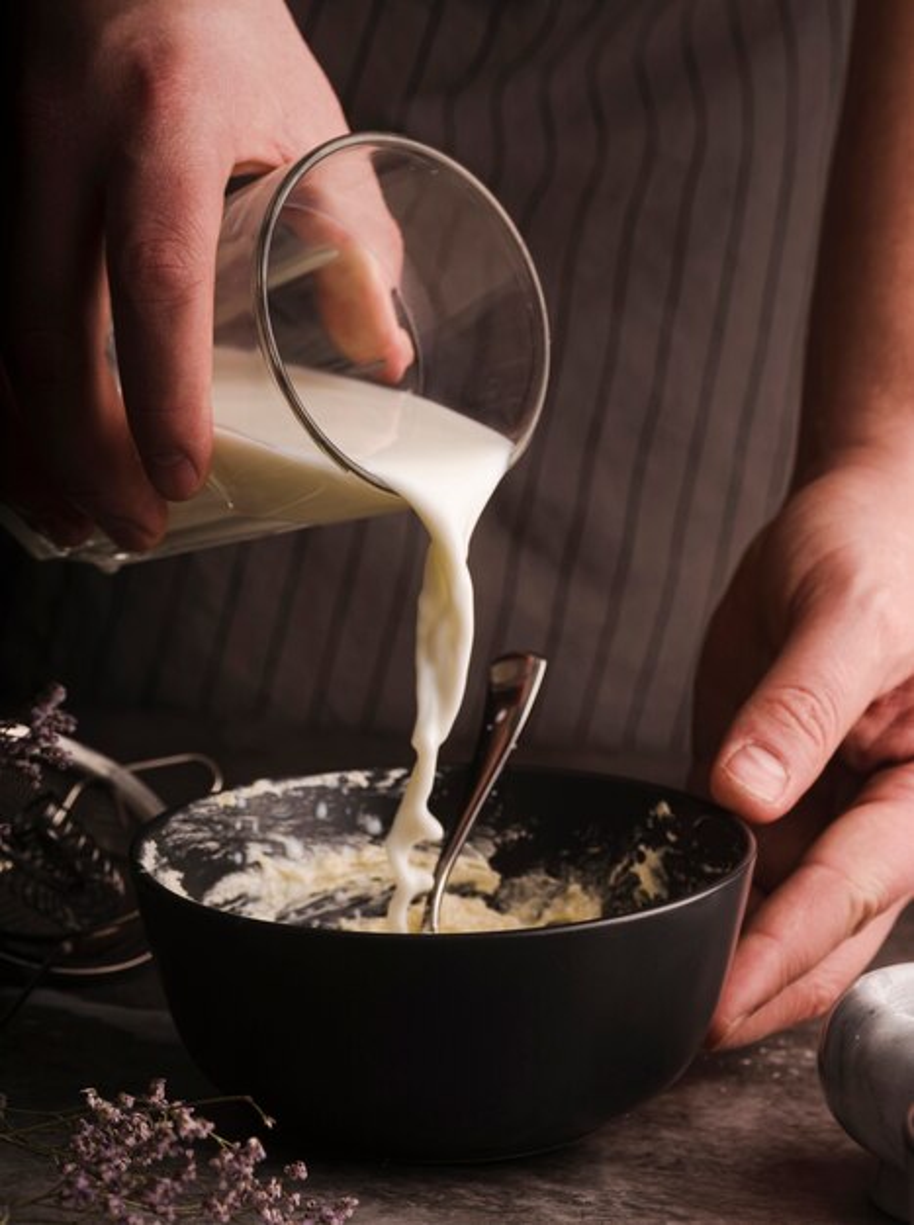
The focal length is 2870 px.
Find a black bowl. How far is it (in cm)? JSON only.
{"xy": [449, 993], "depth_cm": 63.1}
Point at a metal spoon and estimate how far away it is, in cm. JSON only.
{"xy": [488, 758], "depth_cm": 77.1}
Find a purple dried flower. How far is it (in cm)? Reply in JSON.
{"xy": [163, 1171], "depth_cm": 65.2}
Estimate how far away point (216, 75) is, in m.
0.712
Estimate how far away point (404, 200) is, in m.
0.735
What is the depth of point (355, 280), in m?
0.737
